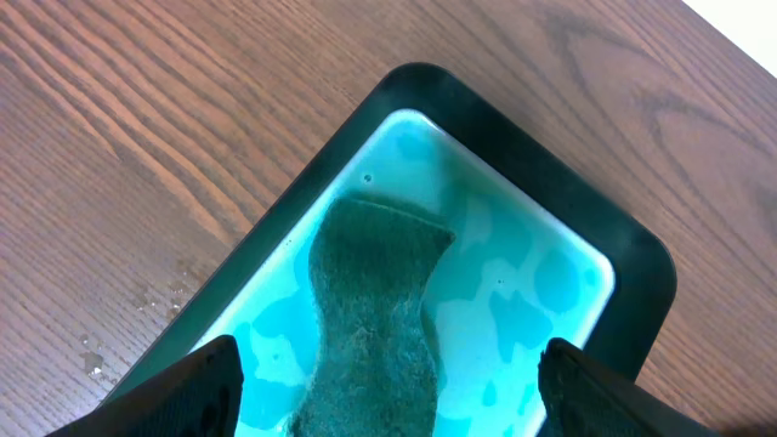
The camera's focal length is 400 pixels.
[request] In 3D, how far are the fingertips from the green sponge? I need it in m. Format: JSON
[reply] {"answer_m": 0.093}
